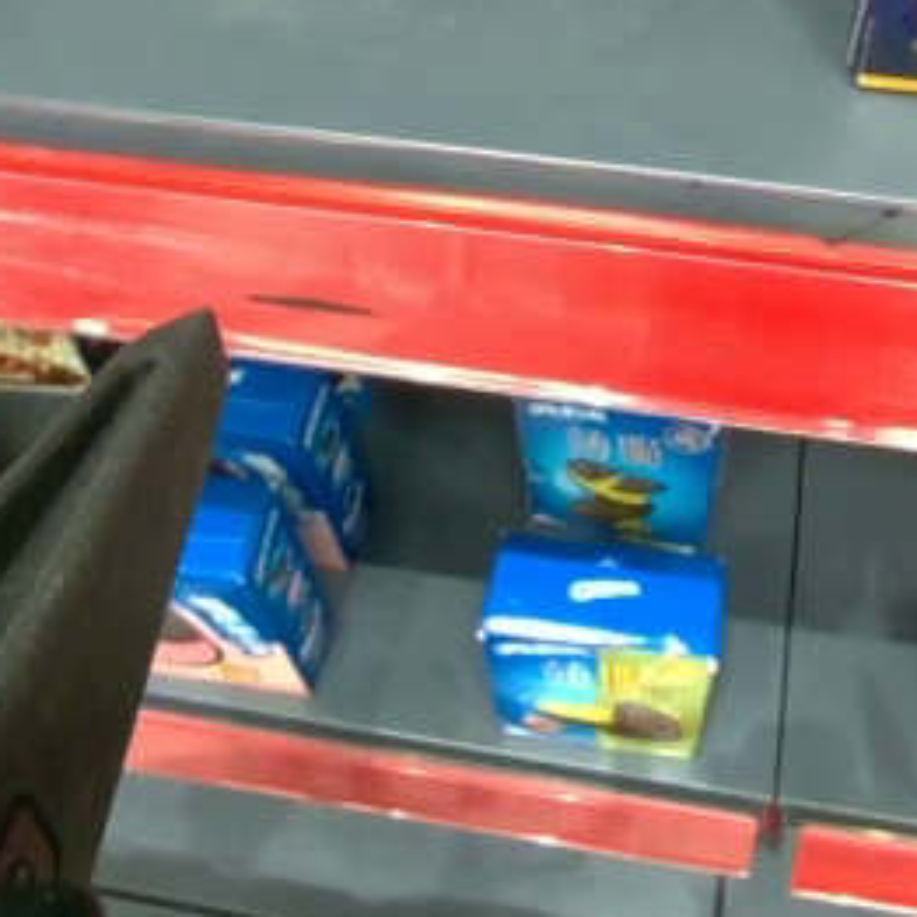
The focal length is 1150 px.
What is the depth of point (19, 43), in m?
0.24
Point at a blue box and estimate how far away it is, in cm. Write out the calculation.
Location: (600, 631)
Opposite edges: (480, 627), (716, 661)
Apparent size = √((716 − 480)² + (661 − 627)²) = 238 px
Physical size ≈ 9.9 cm
Depth = focal length × physical size / apparent size = 1150 × 9.9 / 238 = 47.8 cm
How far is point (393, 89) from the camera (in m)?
0.23
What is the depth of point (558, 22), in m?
0.24
